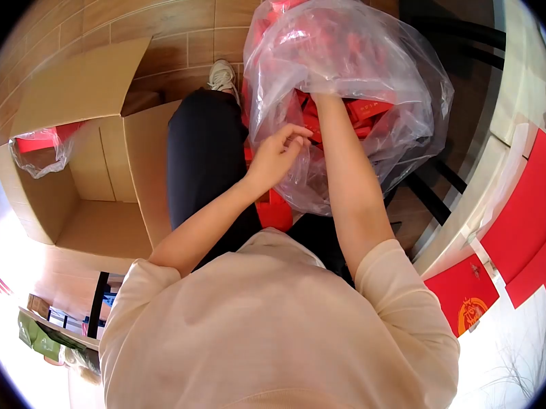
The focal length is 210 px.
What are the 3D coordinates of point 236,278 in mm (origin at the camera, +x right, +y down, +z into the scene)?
(-46, 93, 250)

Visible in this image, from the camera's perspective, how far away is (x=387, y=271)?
199 mm

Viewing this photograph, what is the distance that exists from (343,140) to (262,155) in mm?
128

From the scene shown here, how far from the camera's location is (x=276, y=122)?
1.194ft

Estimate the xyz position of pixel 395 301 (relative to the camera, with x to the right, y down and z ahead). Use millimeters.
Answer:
(129, 103, 178)

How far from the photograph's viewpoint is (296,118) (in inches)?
17.07

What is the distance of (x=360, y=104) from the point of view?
0.473m

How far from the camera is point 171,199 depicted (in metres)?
0.332

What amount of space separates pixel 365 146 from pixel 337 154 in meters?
0.167

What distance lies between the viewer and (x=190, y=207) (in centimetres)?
31.7

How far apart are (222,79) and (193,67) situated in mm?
156

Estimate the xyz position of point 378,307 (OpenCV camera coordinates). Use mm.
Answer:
(115, 114, 191)

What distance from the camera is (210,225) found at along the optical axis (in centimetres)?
30.0

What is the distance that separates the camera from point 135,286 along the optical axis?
20.9 centimetres

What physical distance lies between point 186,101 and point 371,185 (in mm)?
302

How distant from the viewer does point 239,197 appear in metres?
0.310
